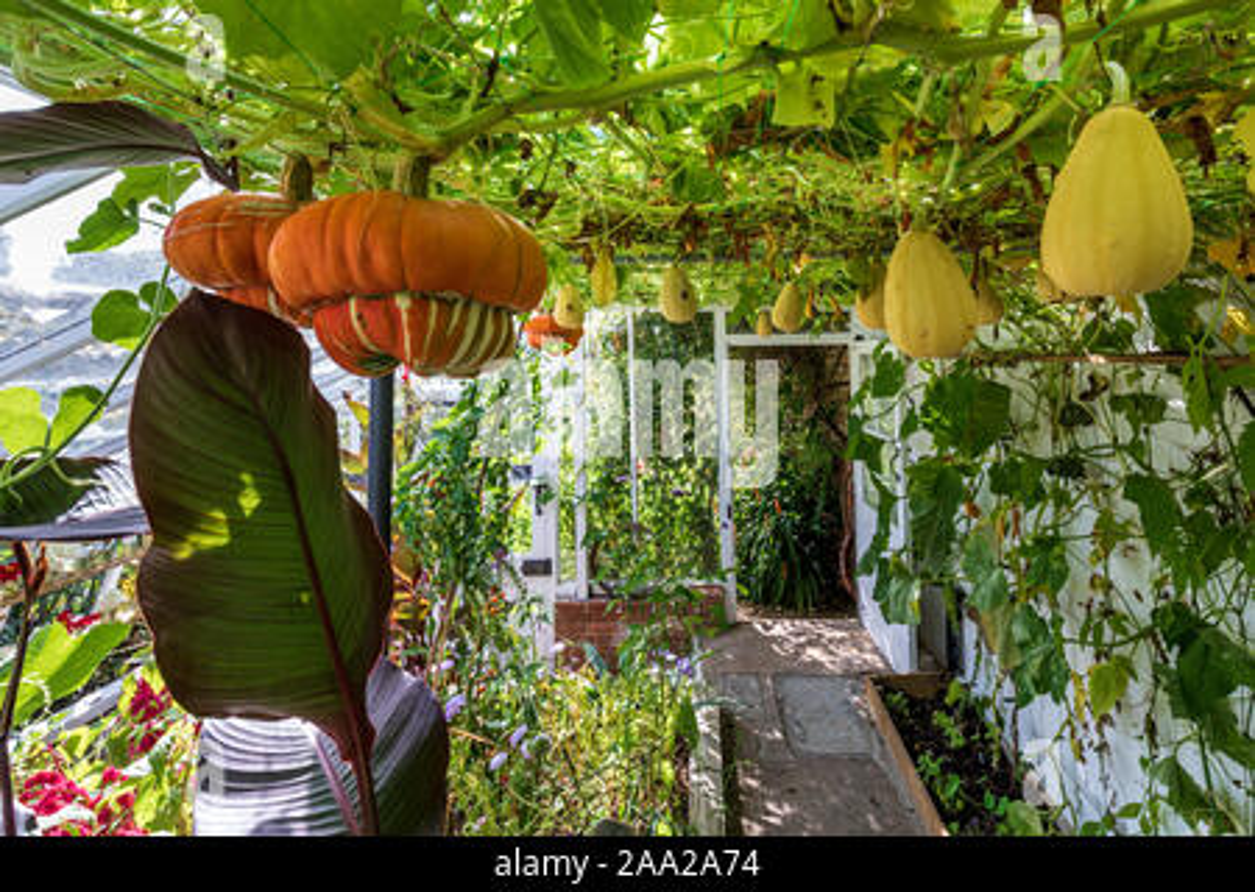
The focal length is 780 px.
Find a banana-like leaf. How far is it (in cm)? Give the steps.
Location: (255, 525)
Endpoints: (193, 291), (344, 754)
Span in pixels = √((344 − 193)² + (754 − 291)²) = 487 px
Actual span ≈ 50.3 cm
Depth = focal length × actual span ÷ span in pixels = 780 × 50.3 ÷ 487 = 80.6 cm
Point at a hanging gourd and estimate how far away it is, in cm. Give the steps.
Location: (408, 280)
Endpoints: (271, 263), (539, 296)
Span in pixels = √((539 − 271)² + (296 − 263)²) = 270 px
Actual span ≈ 25.5 cm
Depth = focal length × actual span ÷ span in pixels = 780 × 25.5 ÷ 270 = 73.7 cm
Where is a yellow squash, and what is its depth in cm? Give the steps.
Location: (1116, 210)
Endpoints: (1105, 294), (1130, 107)
Span in pixels = √((1130 − 1105)² + (294 − 107)²) = 189 px
Actual span ≈ 18.9 cm
Depth = focal length × actual span ÷ span in pixels = 780 × 18.9 ÷ 189 = 78.0 cm
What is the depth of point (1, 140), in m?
0.721
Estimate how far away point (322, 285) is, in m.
0.733
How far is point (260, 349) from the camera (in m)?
0.796
